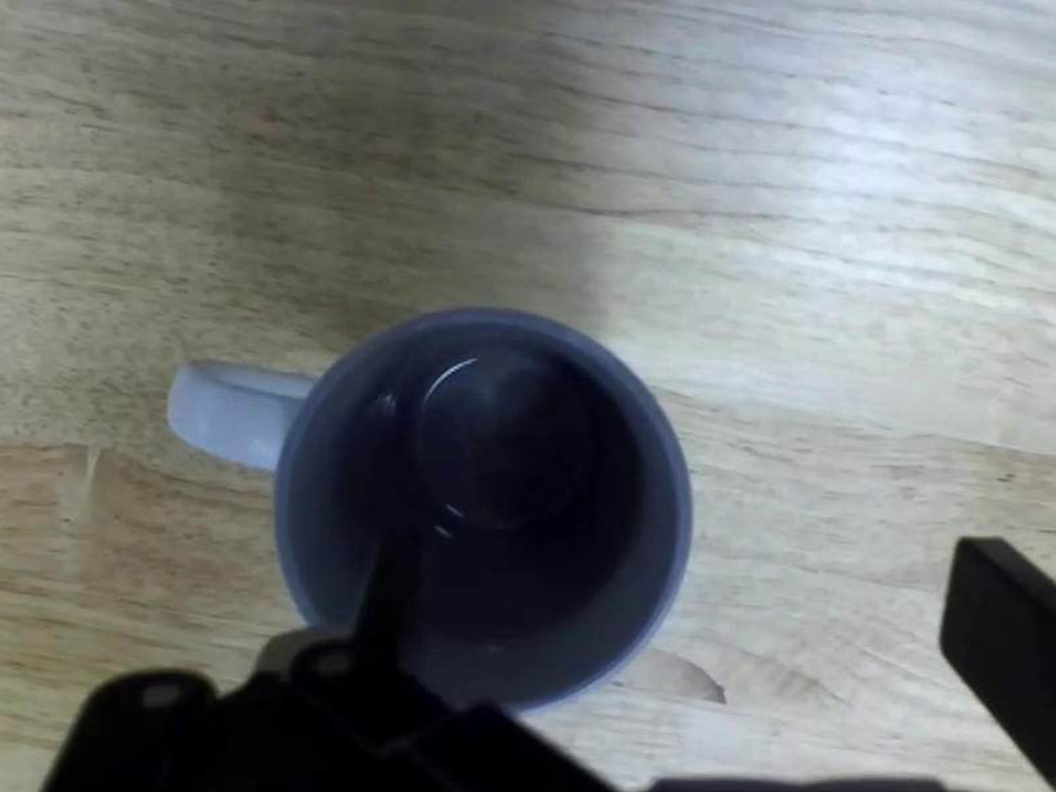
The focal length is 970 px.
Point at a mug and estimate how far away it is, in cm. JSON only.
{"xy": [476, 434], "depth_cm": 31.7}
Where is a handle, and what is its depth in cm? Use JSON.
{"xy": [234, 401], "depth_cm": 21.7}
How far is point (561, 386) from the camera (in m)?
0.311
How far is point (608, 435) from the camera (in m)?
0.299
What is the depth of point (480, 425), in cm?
31.6
